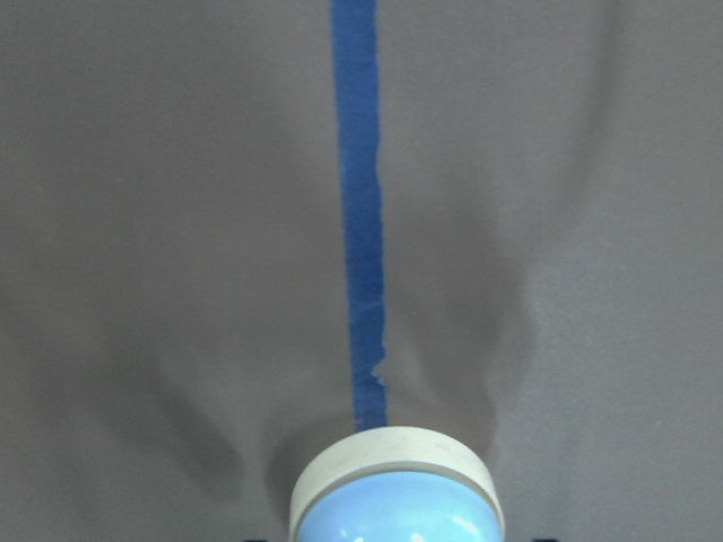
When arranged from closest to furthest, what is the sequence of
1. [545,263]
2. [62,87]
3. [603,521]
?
[62,87], [545,263], [603,521]

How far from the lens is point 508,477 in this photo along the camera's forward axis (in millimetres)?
176

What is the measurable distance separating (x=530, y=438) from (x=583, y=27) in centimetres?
12.1

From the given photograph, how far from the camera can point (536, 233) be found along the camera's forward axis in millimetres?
144

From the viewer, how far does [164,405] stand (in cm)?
15.8

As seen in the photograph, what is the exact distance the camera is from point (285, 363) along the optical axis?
0.509 ft

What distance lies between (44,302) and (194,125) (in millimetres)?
66

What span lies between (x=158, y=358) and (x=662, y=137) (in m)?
0.151

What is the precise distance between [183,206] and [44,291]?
47 mm

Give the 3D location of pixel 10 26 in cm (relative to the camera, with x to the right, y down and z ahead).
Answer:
(-8.1, -5.7, 11.9)

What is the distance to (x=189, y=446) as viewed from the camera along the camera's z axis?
16.4 centimetres

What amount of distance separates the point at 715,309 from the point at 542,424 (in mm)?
62

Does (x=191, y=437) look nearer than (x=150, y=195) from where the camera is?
No

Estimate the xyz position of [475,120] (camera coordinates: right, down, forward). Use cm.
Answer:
(2.9, -3.9, 13.2)

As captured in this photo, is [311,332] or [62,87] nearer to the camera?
[62,87]

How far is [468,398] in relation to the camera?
0.163m

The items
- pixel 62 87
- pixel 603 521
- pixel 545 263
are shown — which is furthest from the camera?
pixel 603 521

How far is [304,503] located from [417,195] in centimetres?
9.8

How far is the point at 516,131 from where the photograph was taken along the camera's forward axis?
13.4cm

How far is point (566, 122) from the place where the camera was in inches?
5.27

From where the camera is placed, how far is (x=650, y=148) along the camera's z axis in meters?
0.138

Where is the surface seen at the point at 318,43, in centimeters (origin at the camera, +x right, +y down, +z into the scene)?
(-1.0, -5.5, 12.5)
